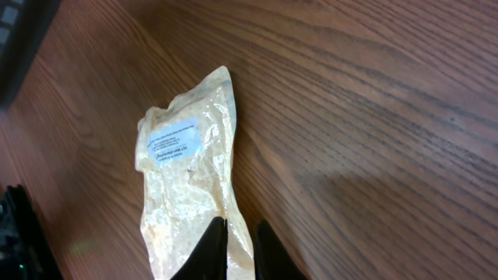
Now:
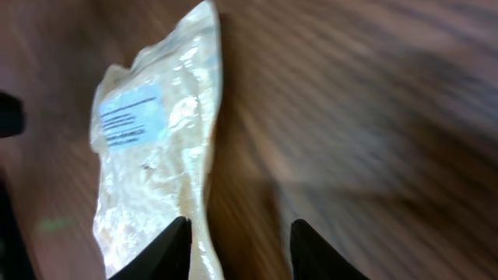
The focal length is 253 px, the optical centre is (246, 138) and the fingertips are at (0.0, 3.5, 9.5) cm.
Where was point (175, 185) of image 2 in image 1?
[209, 181]
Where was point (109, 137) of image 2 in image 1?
[159, 154]
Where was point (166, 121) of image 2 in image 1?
[202, 139]
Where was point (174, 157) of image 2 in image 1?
[208, 162]
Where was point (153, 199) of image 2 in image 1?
[194, 192]
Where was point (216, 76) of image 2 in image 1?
[232, 110]
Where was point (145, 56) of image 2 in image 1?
[179, 100]
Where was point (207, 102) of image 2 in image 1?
[227, 125]
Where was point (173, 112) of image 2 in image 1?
[207, 133]
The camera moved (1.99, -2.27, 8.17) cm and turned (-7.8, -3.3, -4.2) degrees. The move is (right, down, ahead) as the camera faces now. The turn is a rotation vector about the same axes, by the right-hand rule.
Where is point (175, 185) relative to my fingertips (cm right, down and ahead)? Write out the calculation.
Match in image 1: (209, 181)
Lens distortion: small
With the camera's turn undone = (209, 181) rotated by (7.8, 3.3, 4.2) degrees = (222, 144)
Shift in x = 222 − 175 = 47 px
Pixels from centre = 222 − 246 = -24 px
Depth = (focal length × move right − pixels from centre × move ahead) / shift = (253 × 1.99 − (-24) × 8.17) / 47 = (503.47 − (-196.08)) / 47 = 699.55 / 47 = 14.9 cm
Right of the camera = (x − centre x) × depth / focal length = (175 − 246) × 14.9 / 253 = -4.2 cm
Down from the camera = (y − centre y) × depth / focal length = (185 − 138) × 14.9 / 253 = 2.8 cm
From the fingertips = (right, down, depth) − fingertips = (-4.2, 2.8, 14.9) − (0.0, 3.5, 9.5) = (-4.2, -0.7, 5.4) cm
Would the fingertips close on that exact spot? no
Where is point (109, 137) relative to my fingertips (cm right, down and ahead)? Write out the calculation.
Match in image 1: (159, 154)
Lens distortion: small
With the camera's turn undone = (159, 154) rotated by (7.8, 3.3, 4.2) degrees = (175, 114)
Shift in x = 175 − 109 = 66 px
Pixels from centre = 175 − 246 = -71 px
Depth = (focal length × move right − pixels from centre × move ahead) / shift = (253 × 1.99 − (-71) × 8.17) / 66 = (503.47 − (-580.07)) / 66 = 1083.54 / 66 = 16.4 cm
Right of the camera = (x − centre x) × depth / focal length = (109 − 246) × 16.4 / 253 = -8.9 cm
Down from the camera = (y − centre y) × depth / focal length = (137 − 138) × 16.4 / 253 = -0.1 cm
From the fingertips = (right, down, depth) − fingertips = (-8.9, -0.1, 16.4) − (0.0, 3.5, 9.5) = (-8.9, -3.6, 6.9) cm
Would the fingertips close on that exact spot? no
